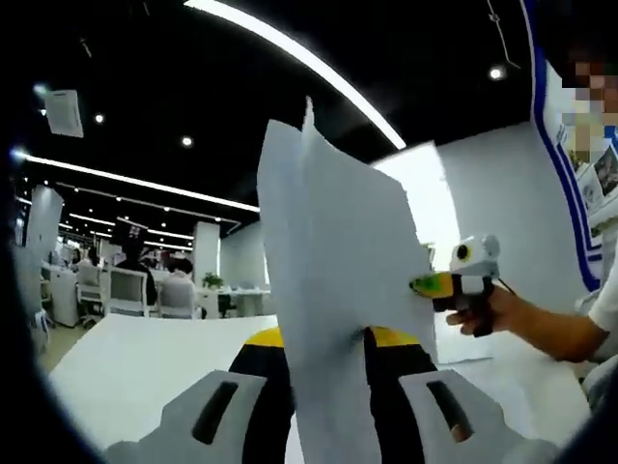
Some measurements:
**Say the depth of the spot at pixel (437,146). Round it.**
240 cm

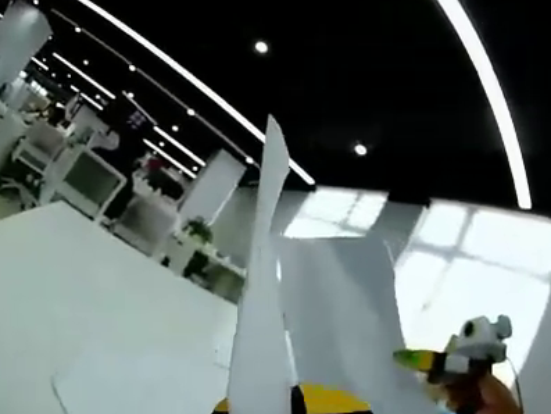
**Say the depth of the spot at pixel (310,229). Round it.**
465 cm

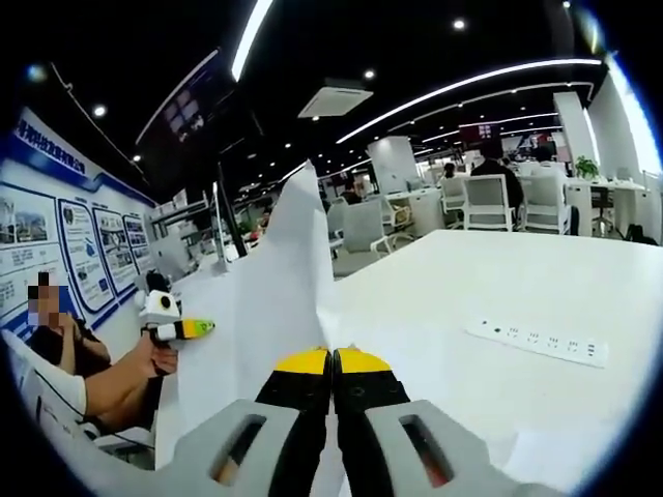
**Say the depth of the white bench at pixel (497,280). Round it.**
41 cm

